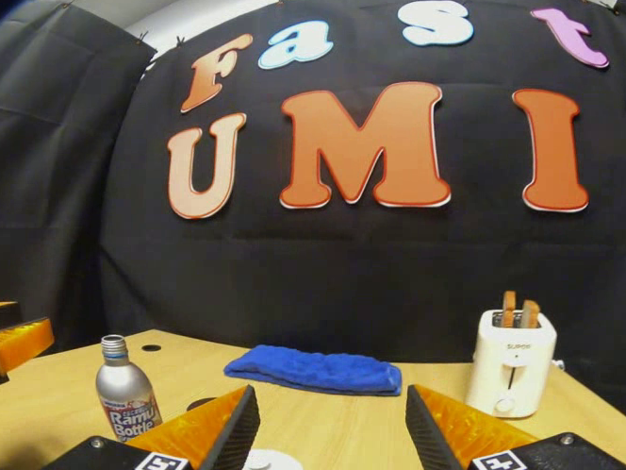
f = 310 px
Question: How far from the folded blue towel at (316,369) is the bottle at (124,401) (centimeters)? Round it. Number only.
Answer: 38

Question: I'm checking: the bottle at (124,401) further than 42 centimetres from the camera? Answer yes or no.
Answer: no

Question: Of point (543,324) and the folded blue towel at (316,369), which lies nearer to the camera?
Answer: point (543,324)

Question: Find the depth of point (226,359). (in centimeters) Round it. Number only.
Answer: 60

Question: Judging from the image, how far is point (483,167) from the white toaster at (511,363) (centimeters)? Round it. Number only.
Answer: 38

